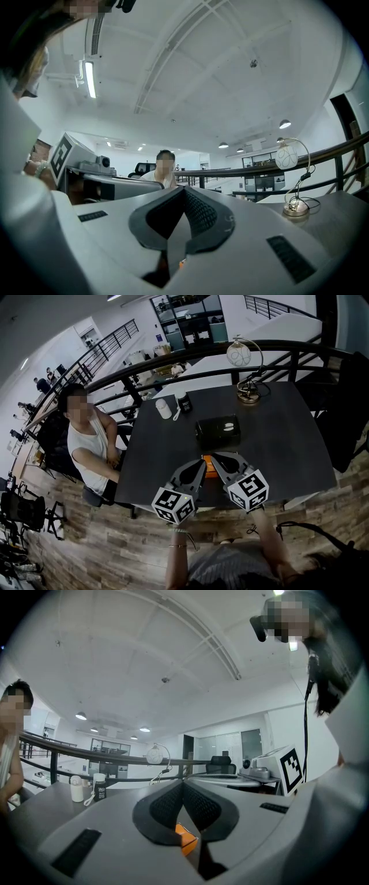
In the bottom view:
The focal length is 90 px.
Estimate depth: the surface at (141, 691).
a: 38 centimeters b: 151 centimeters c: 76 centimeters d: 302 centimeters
d
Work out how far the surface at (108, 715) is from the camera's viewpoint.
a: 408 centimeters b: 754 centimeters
a
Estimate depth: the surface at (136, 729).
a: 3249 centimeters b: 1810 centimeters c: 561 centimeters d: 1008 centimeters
c
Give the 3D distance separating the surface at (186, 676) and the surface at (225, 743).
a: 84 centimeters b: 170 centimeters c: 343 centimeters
c
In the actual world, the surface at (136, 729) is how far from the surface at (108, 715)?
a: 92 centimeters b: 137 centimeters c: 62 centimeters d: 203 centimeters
d
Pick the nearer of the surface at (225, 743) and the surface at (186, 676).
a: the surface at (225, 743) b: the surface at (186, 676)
b
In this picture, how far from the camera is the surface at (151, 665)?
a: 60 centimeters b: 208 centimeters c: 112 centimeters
b
